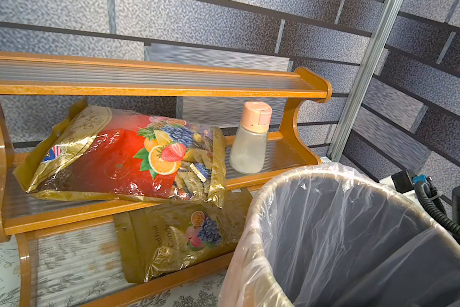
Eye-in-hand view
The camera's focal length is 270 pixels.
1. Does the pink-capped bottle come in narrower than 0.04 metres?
Nope
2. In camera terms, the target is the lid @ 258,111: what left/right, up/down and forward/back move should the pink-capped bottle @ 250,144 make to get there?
0.014 metres right / 0.048 metres up / 0.028 metres back
